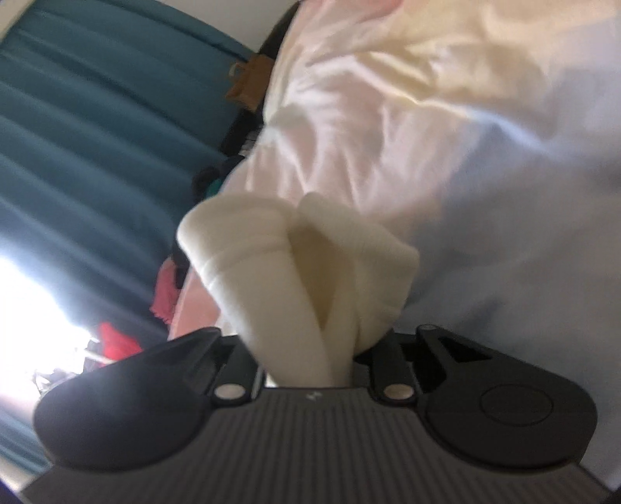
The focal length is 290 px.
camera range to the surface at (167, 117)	120.7 centimetres
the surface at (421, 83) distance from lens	19.1 centimetres
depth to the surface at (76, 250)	102.8 centimetres
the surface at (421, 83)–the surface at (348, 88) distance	9.3 centimetres
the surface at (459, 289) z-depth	12.9 centimetres
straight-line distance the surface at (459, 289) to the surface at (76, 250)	152.6 centimetres
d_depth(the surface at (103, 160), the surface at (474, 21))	90.4 centimetres
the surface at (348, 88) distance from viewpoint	26.2 centimetres
